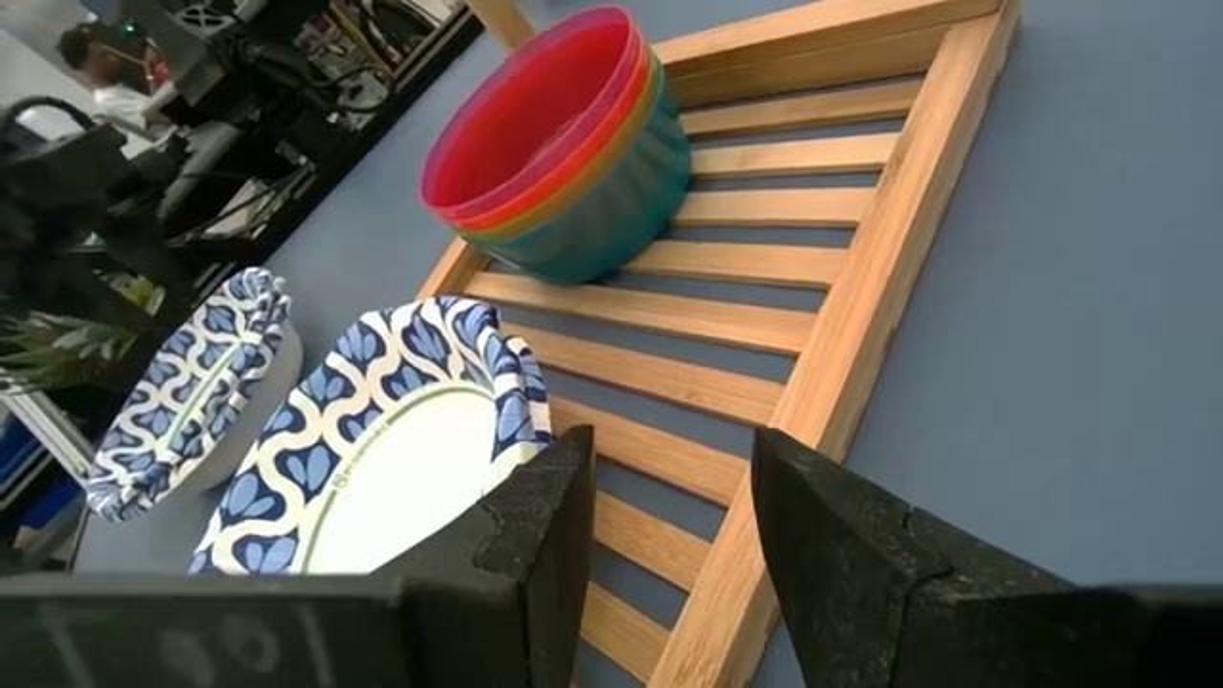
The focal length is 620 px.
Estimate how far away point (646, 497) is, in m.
0.217
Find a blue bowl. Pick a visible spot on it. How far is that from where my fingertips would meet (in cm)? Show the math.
Where the fingertips would meet: at (680, 452), depth ≈ 10.9 cm
Blue bowl: at (566, 251), depth ≈ 26.5 cm
Ahead = object depth − fingertip depth = 26.5 − 10.9 = 15.6 cm
Right of the fingertips ≈ -3.4 cm
Down from the fingertips ≈ -5.9 cm
Distance = √(ahead² + right² + down²) = √(15.6² + (-3.4)² + (-5.9)²) = 17.0 cm
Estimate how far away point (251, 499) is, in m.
0.267
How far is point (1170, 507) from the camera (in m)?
0.141
